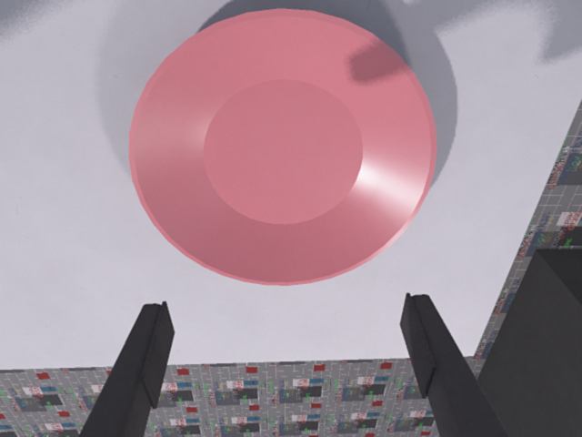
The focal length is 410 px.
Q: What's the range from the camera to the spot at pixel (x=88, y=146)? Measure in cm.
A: 23.7 centimeters
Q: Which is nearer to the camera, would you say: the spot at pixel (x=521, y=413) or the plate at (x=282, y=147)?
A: the plate at (x=282, y=147)
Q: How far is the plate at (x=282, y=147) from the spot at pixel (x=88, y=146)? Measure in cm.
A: 11.1 centimeters
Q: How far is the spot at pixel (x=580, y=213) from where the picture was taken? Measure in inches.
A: 42.0 inches
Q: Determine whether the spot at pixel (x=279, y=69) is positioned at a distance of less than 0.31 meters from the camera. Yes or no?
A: yes
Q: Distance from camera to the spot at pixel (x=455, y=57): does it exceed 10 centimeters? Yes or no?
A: yes
